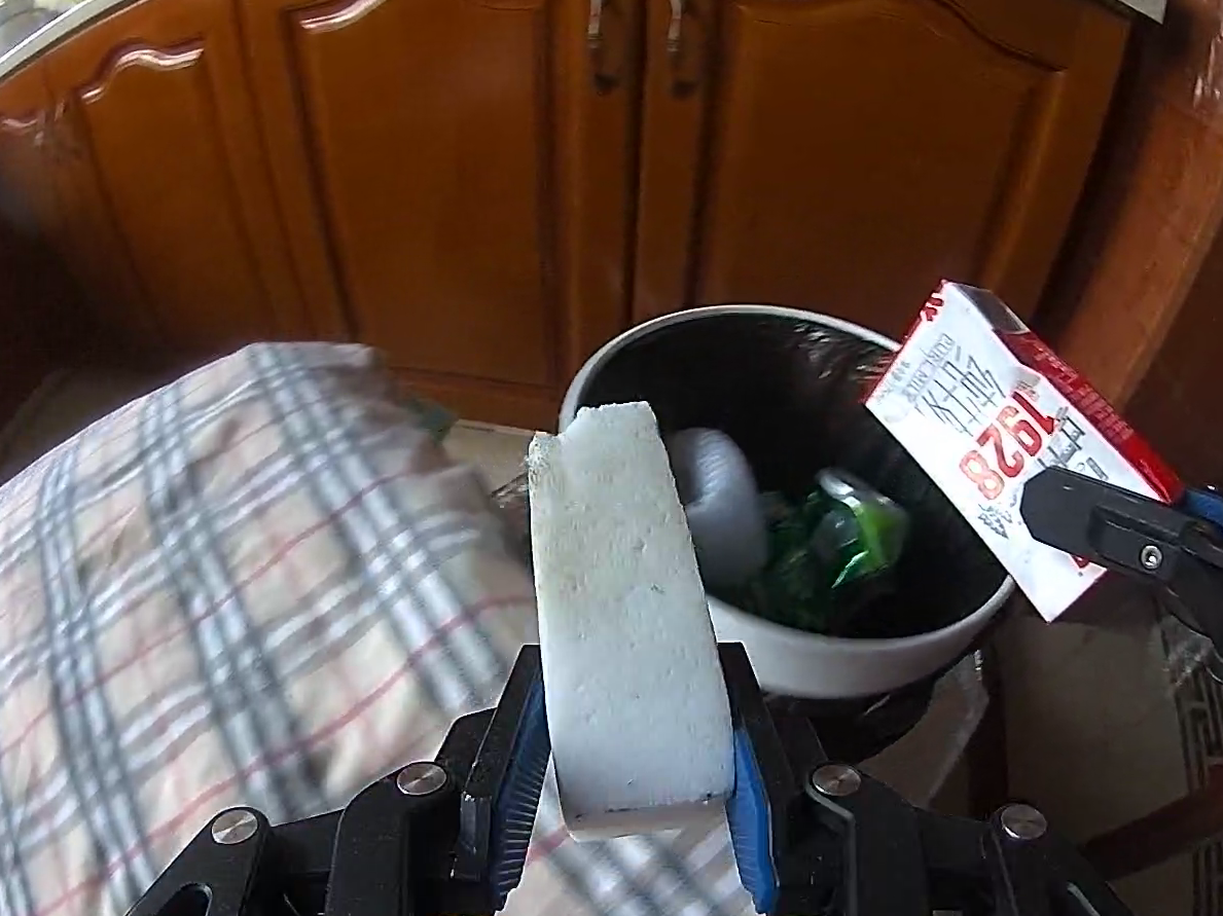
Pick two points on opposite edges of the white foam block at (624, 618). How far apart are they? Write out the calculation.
Physical span ≈ 2.7 cm
Opposite edges: (539, 631), (706, 607)
Apparent span = √((706 - 539)² + (631 - 607)²) = 169 px
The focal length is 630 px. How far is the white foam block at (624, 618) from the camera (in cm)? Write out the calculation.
Distance = focal length × physical span / apparent span = 630 × 2.7 / 169 = 10.1 cm
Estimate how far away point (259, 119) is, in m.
0.56
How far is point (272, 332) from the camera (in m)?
0.83
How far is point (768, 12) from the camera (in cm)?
42.2
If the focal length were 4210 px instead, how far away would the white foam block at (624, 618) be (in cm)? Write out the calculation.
Distance = focal length × physical span / apparent span = 4210 × 2.7 / 169 = 67.3 cm
